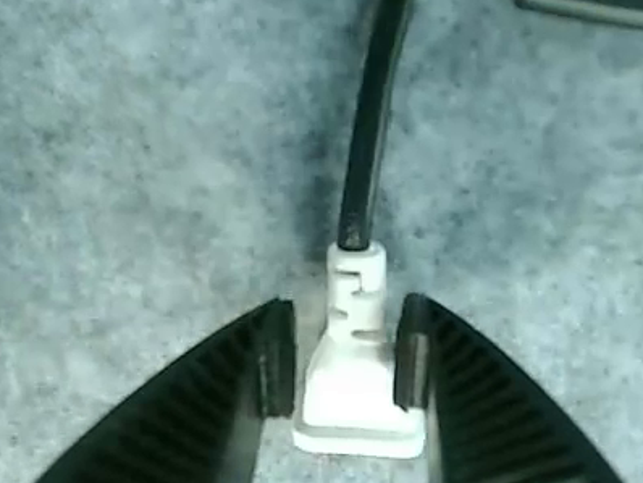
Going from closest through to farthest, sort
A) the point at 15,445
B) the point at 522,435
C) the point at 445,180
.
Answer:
the point at 522,435 < the point at 445,180 < the point at 15,445

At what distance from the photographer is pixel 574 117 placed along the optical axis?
109 mm

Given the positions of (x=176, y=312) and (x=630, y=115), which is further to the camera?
(x=176, y=312)

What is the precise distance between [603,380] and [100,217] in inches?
3.68

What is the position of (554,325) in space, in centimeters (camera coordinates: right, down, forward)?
(4.1, 1.5, 12.8)

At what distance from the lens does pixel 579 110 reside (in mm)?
109

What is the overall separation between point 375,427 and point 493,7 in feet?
0.22

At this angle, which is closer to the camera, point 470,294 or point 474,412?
point 474,412

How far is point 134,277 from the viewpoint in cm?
12.8

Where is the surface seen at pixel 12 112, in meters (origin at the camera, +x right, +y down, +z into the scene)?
(-0.048, -0.020, 0.115)

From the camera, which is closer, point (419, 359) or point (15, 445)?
point (419, 359)

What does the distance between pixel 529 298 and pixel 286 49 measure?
0.06m

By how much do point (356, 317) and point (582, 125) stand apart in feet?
0.15

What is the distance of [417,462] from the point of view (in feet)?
0.48

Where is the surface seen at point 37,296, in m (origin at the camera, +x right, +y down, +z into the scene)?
(-0.049, 0.009, 0.131)

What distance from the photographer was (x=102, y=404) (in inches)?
5.58

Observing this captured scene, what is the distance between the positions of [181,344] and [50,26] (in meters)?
0.06

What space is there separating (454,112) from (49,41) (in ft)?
0.20

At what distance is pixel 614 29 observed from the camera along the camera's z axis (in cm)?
10.3

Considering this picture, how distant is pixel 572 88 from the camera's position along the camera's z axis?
0.11 m

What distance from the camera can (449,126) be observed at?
11.1cm

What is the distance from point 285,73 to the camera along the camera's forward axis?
0.360 ft

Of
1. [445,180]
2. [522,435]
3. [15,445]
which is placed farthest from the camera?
[15,445]
